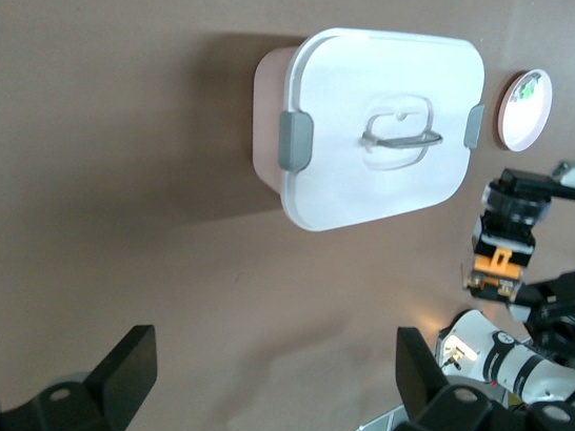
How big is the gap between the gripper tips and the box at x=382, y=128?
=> approx. 39.0 centimeters
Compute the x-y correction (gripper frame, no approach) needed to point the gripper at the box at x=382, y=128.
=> right: 11.1 centimeters; up: 11.5 centimeters
